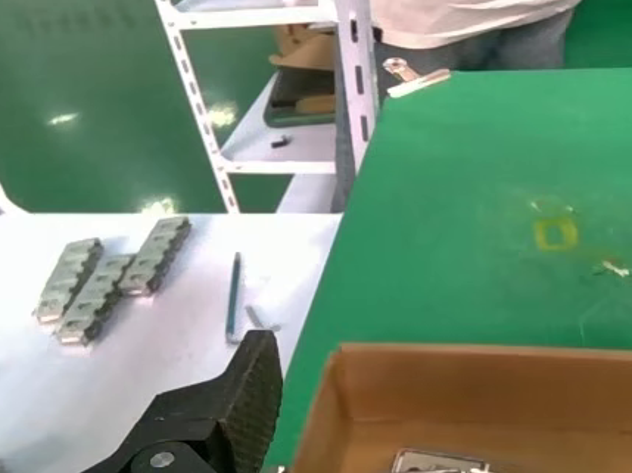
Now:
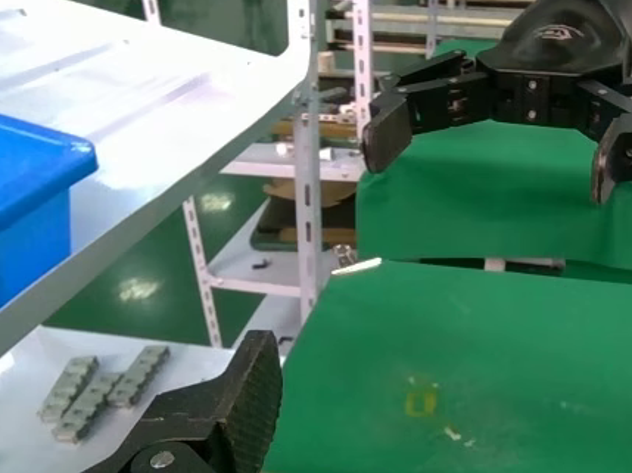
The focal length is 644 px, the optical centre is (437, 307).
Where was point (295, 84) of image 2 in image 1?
out of view
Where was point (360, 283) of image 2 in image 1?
[429, 101]
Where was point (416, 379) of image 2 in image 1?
[540, 204]
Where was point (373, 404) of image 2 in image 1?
[489, 241]
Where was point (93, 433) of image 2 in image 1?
[107, 332]
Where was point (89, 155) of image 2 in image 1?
out of view
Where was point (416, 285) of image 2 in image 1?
[505, 95]
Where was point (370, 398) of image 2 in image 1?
[482, 234]
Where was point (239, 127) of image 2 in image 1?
out of view
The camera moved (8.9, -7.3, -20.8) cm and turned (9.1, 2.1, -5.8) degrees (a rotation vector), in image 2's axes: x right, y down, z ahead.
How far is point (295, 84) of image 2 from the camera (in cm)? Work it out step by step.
In image 1: out of view, so can't triangulate
Estimated depth: about 64.1 cm
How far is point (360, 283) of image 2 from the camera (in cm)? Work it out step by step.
In image 1: (429, 101)
Lens distortion: small
With the camera's turn undone = (429, 101) rotated by (-9.1, -2.1, 5.8) degrees = (421, 208)
Disparity in y = 208 - 283 = -75 px
Pixels from centre = 208 - 307 = -99 px
Depth = (focal length * move down - pixels from centre * move ahead) / disparity = (644 * (-7.3) - (-99) * (-20.8)) / (-75) = (-4701.2 - 2059.2) / (-75) = -6760.4 / (-75) = 90.1 cm
